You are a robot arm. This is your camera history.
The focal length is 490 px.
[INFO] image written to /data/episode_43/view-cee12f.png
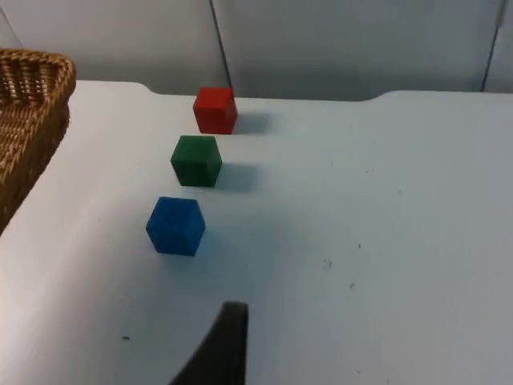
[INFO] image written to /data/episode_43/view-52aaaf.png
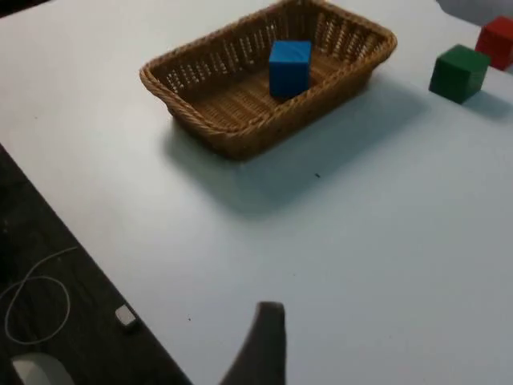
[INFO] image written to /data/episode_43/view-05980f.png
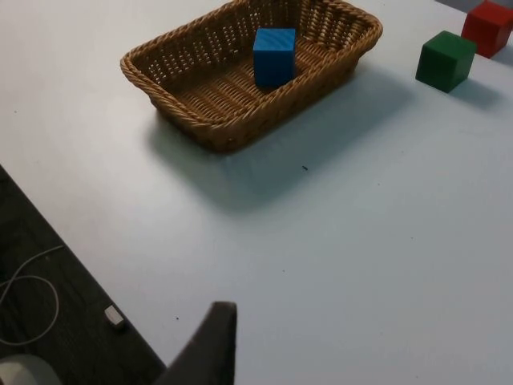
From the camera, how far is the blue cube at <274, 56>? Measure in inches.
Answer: 23.5 in
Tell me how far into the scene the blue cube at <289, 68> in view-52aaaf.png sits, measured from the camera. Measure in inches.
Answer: 24.0 in
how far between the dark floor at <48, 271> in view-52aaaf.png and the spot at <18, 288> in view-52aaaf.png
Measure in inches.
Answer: 3.5 in
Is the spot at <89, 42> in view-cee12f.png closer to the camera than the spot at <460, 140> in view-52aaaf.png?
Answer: No
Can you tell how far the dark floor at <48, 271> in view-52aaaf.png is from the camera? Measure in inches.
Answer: 56.3 in
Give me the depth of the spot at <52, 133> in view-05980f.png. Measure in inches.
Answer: 23.7 in
